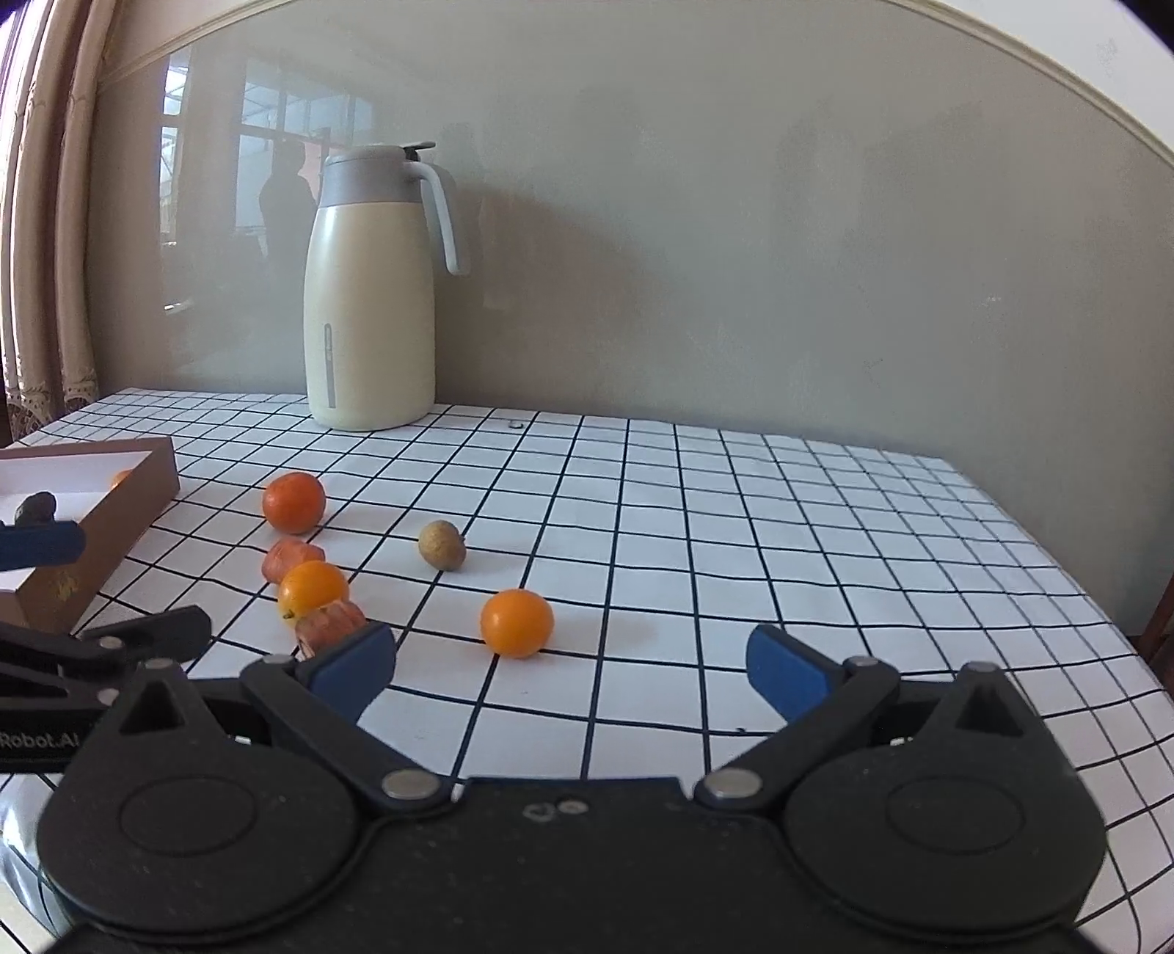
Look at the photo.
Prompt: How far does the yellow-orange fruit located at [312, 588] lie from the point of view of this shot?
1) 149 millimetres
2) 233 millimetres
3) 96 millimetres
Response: 2

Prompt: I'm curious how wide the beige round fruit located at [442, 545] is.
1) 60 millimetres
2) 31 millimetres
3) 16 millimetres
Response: 2

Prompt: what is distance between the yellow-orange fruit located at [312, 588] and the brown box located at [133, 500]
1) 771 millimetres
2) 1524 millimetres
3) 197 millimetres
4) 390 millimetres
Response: 3

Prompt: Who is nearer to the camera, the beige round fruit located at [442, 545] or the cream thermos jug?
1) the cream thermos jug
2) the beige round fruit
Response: 2

